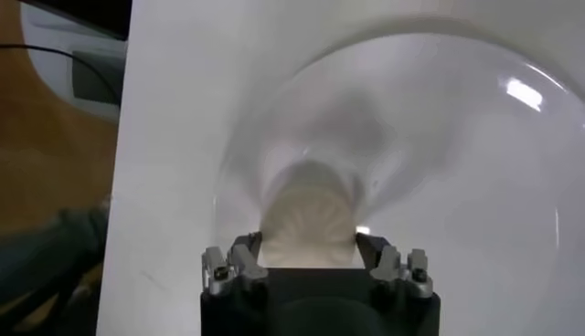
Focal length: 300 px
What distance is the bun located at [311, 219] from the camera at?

9.2 inches

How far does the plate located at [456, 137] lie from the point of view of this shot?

9.3 inches

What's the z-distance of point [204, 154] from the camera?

10.2 inches

